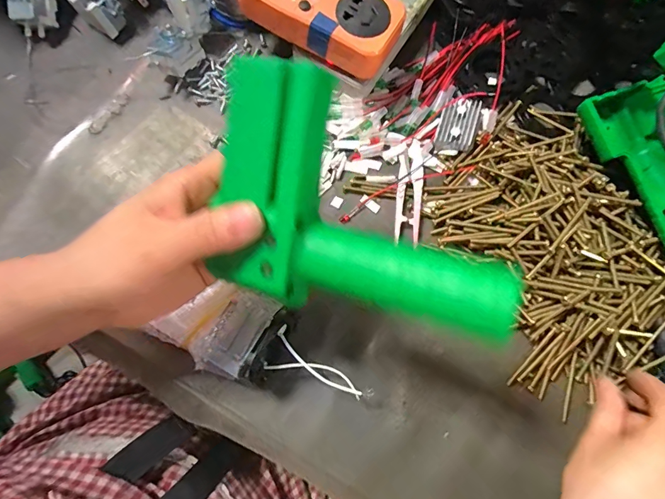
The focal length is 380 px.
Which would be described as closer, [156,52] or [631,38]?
[156,52]

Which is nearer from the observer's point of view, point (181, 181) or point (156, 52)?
point (181, 181)

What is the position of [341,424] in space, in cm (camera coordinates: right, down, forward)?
(0.7, 12.8, 28.4)

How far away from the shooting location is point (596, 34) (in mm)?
353

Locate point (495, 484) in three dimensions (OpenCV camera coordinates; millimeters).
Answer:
(120, 173, 280)

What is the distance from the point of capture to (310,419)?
28.6 cm

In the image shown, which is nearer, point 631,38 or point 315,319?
point 315,319

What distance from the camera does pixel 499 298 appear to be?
0.151 metres

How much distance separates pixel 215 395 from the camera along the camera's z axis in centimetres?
28.9

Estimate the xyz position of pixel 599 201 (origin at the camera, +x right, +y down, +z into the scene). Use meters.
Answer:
(0.209, -0.037, 0.290)

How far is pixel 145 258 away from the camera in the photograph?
177 millimetres

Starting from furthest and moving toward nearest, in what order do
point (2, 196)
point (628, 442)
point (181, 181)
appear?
1. point (2, 196)
2. point (628, 442)
3. point (181, 181)

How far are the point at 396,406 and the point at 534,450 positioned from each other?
0.109 m

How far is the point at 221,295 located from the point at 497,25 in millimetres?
342

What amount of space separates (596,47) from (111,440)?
559 mm

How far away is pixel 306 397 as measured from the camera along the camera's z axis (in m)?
0.290

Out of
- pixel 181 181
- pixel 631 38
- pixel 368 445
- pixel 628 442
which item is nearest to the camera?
pixel 181 181

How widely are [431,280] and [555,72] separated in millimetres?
307

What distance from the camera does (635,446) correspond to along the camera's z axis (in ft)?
0.709

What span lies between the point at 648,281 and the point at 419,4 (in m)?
0.301

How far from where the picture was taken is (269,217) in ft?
0.598

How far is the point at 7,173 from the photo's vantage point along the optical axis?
1.060ft
